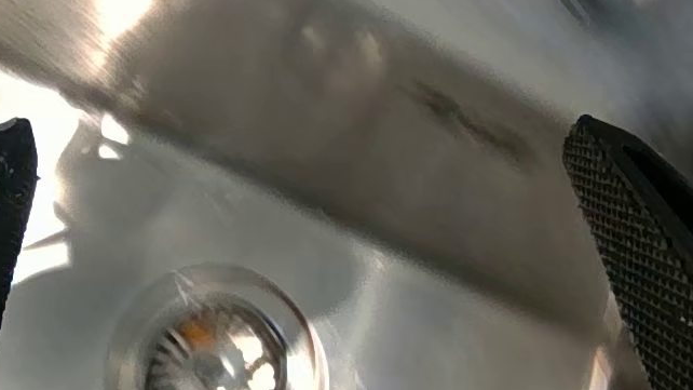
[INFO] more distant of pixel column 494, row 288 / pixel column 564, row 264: Pixel column 494, row 288
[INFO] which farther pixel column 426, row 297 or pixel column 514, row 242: Pixel column 426, row 297
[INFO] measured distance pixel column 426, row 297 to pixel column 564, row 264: 0.103 m
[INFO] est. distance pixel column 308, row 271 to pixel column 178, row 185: 0.088 m
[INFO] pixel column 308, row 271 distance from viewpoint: 0.401 m
